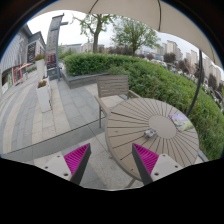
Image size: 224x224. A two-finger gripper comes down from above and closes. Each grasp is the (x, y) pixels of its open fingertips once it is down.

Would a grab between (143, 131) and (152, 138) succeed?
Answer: Yes

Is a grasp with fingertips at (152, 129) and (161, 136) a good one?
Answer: No

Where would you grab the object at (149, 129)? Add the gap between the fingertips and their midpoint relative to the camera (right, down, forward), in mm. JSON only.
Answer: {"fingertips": [[145, 129], [154, 137]], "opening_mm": 81, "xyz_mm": [242, 137, 510]}

